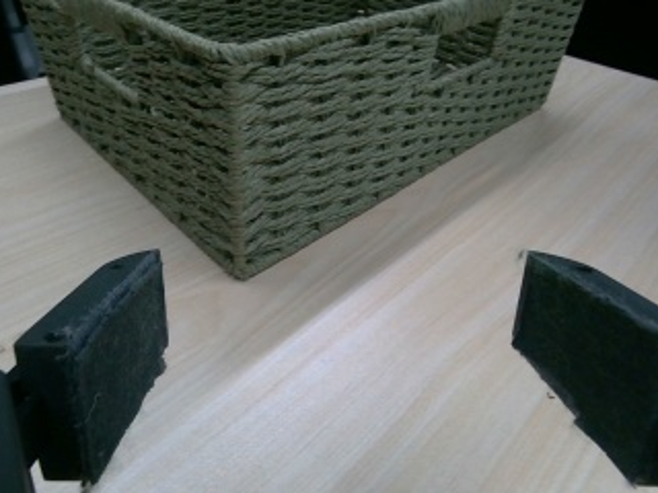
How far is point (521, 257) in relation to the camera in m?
0.277

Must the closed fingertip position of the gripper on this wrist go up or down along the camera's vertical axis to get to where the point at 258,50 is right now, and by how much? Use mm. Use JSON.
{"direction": "up", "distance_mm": 86}

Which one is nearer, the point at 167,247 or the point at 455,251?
the point at 167,247

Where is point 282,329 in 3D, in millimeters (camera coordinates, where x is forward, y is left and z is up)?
(219, 23, -41)

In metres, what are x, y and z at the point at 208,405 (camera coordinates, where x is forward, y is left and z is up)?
(0.186, 0.051, -0.068)

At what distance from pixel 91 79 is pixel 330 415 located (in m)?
0.250

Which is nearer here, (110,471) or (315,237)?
(110,471)

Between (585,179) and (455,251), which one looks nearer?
(455,251)

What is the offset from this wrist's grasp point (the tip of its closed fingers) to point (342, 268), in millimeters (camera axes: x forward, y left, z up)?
(142, -4, -5)

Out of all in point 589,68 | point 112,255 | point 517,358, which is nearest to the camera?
point 517,358

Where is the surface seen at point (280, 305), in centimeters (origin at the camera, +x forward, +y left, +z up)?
(23.1, 2.5, -3.0)

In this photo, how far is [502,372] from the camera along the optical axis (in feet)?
0.701

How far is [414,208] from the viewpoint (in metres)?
0.305

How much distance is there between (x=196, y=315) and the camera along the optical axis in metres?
0.220

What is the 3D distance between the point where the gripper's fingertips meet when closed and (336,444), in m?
0.098

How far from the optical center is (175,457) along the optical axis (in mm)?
168

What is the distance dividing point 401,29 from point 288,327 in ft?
0.541

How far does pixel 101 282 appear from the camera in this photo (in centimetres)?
8.0

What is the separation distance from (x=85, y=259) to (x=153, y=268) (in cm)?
18.1

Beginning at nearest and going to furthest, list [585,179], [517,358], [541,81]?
[517,358] < [585,179] < [541,81]

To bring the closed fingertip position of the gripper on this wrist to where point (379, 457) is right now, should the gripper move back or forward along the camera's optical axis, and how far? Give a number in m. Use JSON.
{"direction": "forward", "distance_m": 0.063}

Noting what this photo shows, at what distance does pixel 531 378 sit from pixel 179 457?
0.521 feet

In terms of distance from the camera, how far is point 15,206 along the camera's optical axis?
26.8 centimetres

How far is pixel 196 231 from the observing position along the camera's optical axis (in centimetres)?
24.8

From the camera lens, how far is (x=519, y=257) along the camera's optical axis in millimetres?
277

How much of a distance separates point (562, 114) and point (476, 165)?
155mm

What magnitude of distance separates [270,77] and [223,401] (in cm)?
13.9
